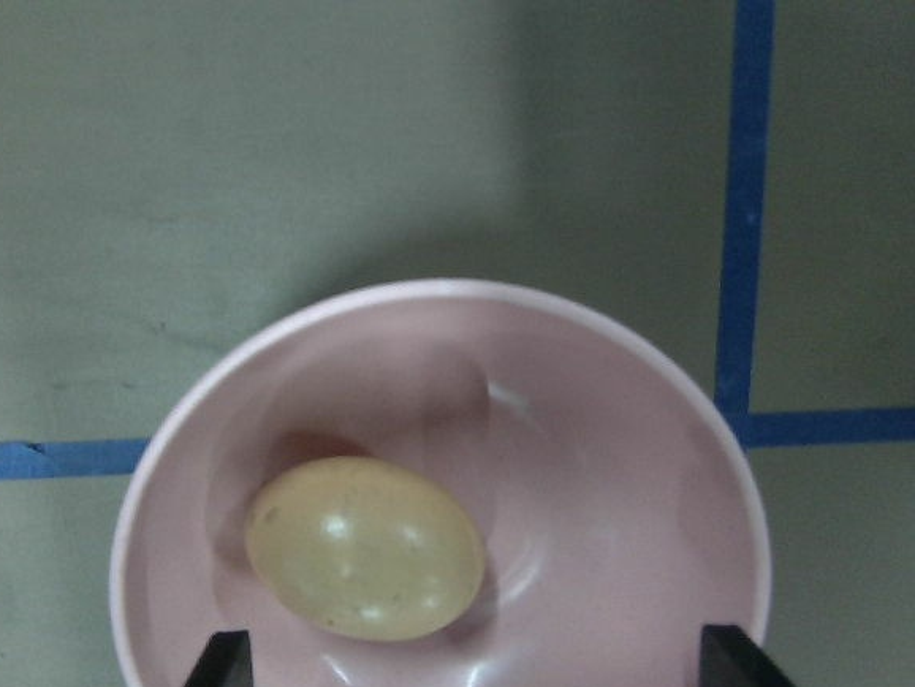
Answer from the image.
Is the brown egg @ 361,545 leftwards compared to the claw?
=> Yes.
How far left or right should I steer the arm to line up with the pink bowl @ 600,474? Give it in inches.
=> About 1.4 inches to the right.
Tool tip moves 2 inches along its heading. Still short of the pink bowl @ 600,474 afterwards?
=> No.
Measured only along the gripper's pointing direction, how far away from the fingertips is the brown egg @ 361,545? Give it in inches.
=> 0.5 inches along the approach axis.
